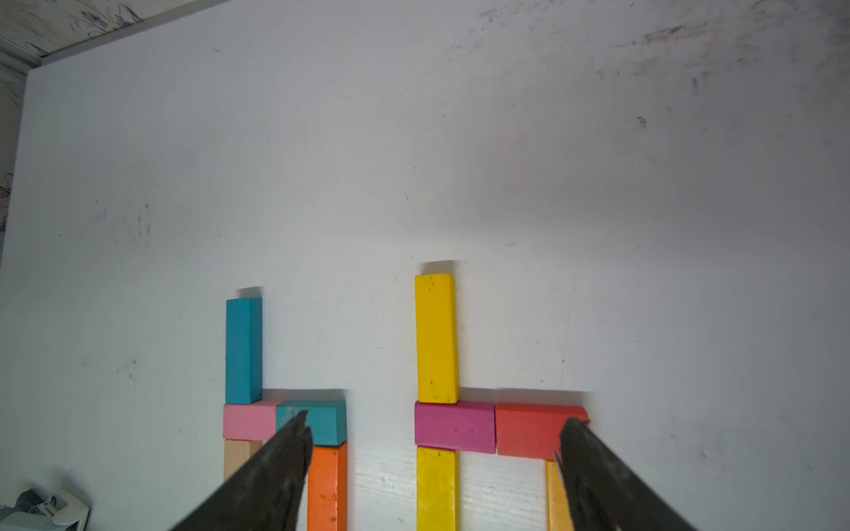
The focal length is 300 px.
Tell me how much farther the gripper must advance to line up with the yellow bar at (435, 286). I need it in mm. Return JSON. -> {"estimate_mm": 138}
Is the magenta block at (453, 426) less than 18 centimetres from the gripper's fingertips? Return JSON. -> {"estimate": true}
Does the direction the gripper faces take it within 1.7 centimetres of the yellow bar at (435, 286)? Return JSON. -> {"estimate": false}
